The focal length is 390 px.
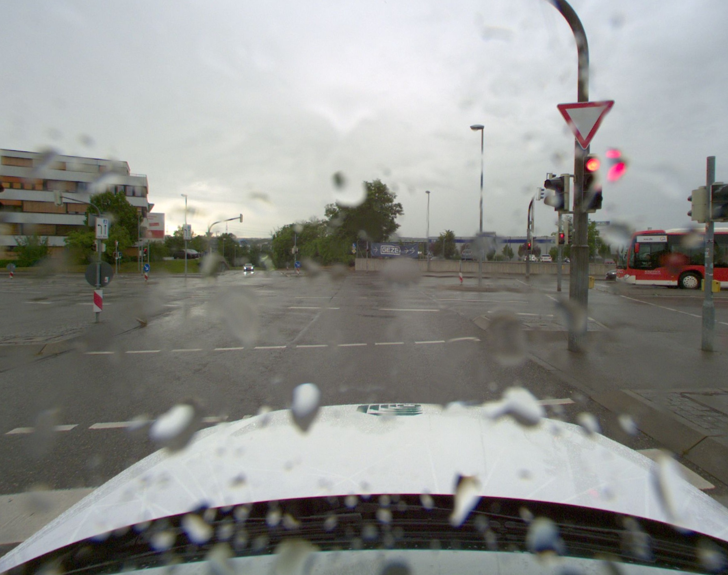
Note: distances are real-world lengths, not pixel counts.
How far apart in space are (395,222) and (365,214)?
14.6ft

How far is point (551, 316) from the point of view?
32.7 feet

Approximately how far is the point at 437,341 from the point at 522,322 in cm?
223

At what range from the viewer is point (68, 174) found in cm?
5860

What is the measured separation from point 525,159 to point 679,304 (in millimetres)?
3968

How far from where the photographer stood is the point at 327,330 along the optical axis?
8420 millimetres

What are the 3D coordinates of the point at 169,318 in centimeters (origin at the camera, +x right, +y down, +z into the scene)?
(-475, 72, 1004)

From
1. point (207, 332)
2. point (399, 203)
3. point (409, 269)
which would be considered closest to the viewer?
point (207, 332)

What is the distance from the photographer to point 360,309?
1173 cm

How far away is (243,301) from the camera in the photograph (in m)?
15.3

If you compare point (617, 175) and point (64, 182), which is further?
point (64, 182)

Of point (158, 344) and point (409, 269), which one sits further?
point (409, 269)

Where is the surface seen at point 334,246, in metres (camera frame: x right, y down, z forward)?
(-4.81, -6.85, 66.25)

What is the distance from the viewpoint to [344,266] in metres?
56.8

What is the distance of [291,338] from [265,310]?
492 centimetres

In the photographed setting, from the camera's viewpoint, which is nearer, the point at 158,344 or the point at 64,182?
the point at 158,344

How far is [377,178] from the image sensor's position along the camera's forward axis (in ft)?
160

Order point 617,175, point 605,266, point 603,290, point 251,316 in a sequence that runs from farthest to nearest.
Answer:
point 605,266 > point 603,290 > point 251,316 > point 617,175

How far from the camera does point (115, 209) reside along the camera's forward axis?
54.9 m

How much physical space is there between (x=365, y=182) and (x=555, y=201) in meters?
44.2

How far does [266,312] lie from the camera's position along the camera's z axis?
11638 mm

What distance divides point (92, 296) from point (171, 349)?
339cm

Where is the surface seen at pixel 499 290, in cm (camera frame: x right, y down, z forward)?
(628, 13, 1793)
